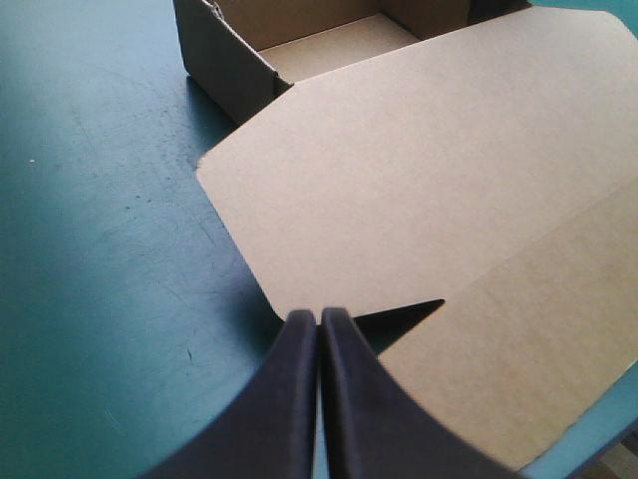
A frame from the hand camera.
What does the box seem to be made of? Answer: The box seems to be made of cardboard.
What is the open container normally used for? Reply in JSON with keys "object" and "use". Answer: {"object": "box", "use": "storing or shipping items"}
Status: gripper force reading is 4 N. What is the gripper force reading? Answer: The gripper force reading is 4 N.
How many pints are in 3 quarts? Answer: There are 6 pints in 3 quarts.
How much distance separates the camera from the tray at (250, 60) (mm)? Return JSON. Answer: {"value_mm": 396}
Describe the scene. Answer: An open tan cardboard box with its flaps spread out sits on a dark teal surface. The dark tips of a gripper reach in from the bottom edge of the photo.
